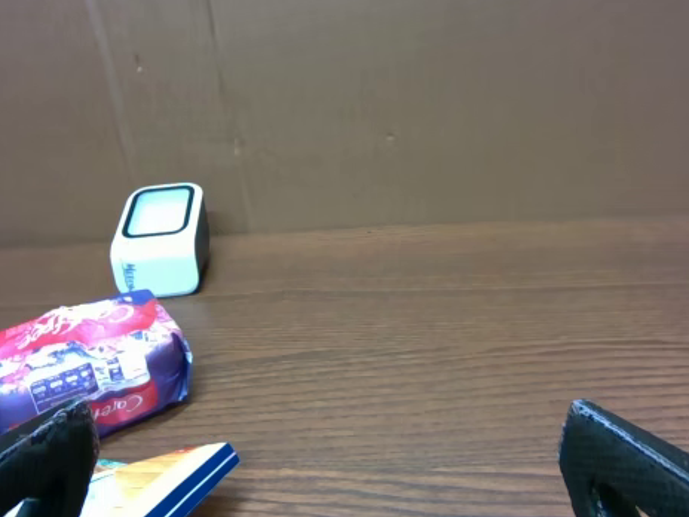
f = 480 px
### For the spot located at (159, 482), what's the left/right correction for the gripper? (in cm) A rough figure will do.
left 8

### To center the gripper's aim on the spot located at (159, 482), which vertical direction in the camera picture?
down

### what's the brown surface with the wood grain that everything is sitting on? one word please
table

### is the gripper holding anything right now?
no, nothing

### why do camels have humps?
camels store fat in their humps, which they can use for energy when food is scarce.

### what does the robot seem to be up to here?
possibly picking up tabletop items

